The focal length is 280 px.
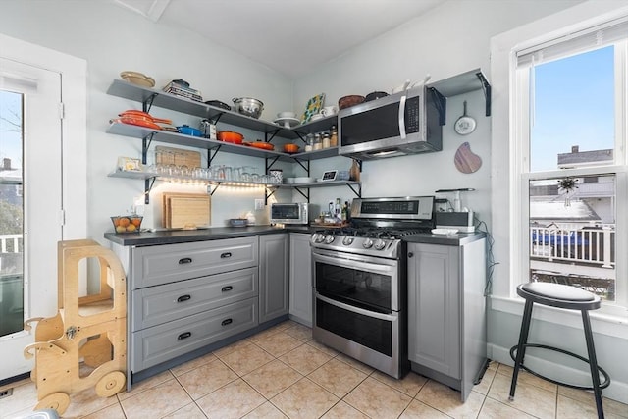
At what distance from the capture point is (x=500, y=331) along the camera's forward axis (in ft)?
6.75

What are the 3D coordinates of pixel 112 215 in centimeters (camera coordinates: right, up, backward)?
(-162, -5, -224)

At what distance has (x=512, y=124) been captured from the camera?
2.03 metres

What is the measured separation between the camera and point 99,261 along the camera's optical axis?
6.93 feet

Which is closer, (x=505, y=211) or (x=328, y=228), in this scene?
(x=505, y=211)

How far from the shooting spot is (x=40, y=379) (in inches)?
59.1

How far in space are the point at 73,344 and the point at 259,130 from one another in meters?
2.46

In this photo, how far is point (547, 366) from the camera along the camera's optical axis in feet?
6.10

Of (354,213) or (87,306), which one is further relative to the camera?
(354,213)

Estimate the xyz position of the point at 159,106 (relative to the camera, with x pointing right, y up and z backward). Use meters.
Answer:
(-1.37, 0.91, -2.47)

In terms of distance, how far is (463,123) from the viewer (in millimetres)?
2191

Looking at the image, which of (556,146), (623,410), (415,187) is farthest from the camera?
(415,187)

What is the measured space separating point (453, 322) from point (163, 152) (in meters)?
2.61

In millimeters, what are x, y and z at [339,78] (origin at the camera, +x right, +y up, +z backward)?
(279, 1464, -3104)

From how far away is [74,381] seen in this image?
5.24ft

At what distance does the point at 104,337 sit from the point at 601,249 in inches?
134

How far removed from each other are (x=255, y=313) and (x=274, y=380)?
69 centimetres

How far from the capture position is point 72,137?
205 centimetres

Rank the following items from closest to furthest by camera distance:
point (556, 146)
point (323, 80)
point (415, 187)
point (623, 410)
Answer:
point (623, 410)
point (556, 146)
point (415, 187)
point (323, 80)

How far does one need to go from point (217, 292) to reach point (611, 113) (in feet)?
9.63

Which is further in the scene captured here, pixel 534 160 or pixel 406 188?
pixel 406 188

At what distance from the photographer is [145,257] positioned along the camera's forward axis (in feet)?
5.98

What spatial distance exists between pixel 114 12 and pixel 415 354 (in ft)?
11.3
